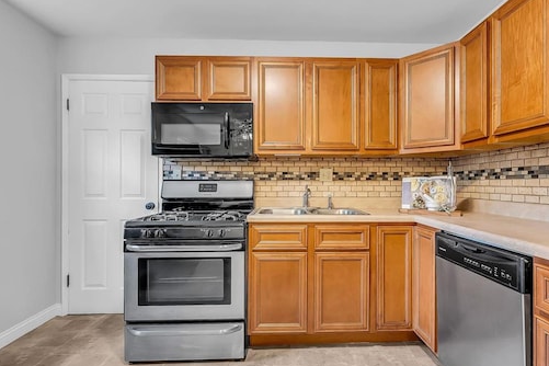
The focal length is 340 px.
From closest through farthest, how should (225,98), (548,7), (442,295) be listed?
(548,7) < (442,295) < (225,98)

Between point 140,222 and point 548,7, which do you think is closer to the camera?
point 548,7

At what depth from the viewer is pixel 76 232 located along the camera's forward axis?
120 inches

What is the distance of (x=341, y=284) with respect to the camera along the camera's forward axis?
7.53 ft

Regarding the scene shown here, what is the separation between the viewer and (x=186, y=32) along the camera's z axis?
2.92 metres

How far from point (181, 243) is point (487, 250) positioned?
5.68 feet

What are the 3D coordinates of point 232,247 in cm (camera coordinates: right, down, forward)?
(-27, 42, 221)

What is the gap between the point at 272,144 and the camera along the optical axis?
262cm

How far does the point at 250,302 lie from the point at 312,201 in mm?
1057

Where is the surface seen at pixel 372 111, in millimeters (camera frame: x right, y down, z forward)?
(764, -558, 2608)

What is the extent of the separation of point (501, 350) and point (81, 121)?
3391 mm

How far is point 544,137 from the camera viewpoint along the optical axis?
170 cm

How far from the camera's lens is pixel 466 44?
2181 millimetres

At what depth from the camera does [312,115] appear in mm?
2612

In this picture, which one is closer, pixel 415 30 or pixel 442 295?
pixel 442 295

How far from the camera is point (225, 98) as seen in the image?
2.63 metres

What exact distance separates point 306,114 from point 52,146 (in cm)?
220

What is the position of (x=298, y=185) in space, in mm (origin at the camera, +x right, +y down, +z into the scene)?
(216, 27, 2949)

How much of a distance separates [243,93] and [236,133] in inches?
12.2

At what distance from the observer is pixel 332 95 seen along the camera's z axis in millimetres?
2606

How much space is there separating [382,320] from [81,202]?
2.69 m

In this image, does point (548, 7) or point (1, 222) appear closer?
point (548, 7)

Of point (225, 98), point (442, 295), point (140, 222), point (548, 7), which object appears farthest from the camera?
point (225, 98)
